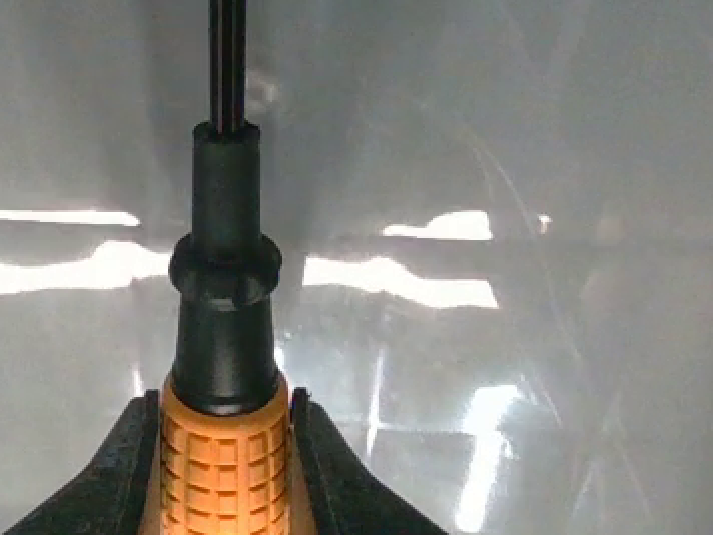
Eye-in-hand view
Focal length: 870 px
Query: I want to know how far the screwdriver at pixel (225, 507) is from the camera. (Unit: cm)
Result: 11.1
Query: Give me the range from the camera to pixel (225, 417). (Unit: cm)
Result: 12.2
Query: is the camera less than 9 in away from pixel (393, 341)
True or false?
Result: true
